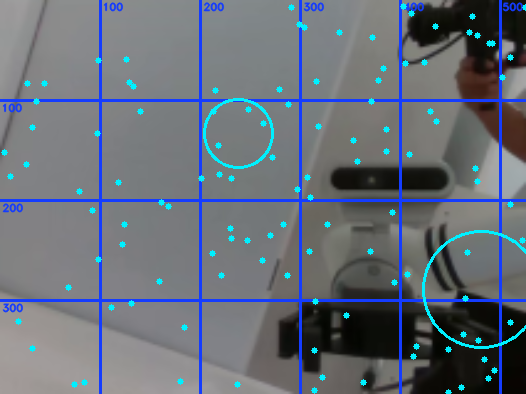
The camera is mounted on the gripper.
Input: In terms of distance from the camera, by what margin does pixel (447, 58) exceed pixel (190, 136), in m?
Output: 1.2 metres.
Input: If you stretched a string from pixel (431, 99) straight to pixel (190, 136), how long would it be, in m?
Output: 1.4 metres.
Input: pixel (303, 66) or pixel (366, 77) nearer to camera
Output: Pixel (303, 66).
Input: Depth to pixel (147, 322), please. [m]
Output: 0.8 metres.
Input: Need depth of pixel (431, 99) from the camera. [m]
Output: 2.1 metres.
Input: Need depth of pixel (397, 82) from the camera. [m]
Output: 2.1 metres.
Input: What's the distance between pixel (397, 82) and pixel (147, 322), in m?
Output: 1.4 metres.
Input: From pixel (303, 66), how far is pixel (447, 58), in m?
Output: 1.3 metres.
